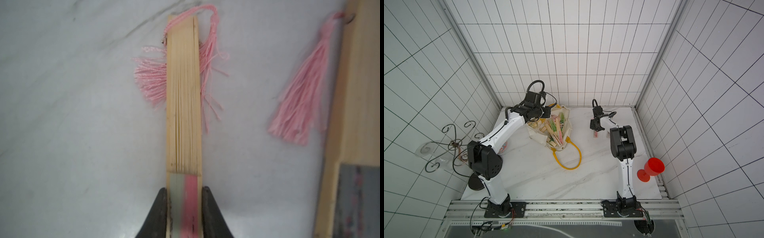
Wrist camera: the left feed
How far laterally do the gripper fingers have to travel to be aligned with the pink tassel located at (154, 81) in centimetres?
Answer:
left: 2.4
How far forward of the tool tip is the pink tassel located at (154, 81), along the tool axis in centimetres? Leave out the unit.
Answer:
3.9
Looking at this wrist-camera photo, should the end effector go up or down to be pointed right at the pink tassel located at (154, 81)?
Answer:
up
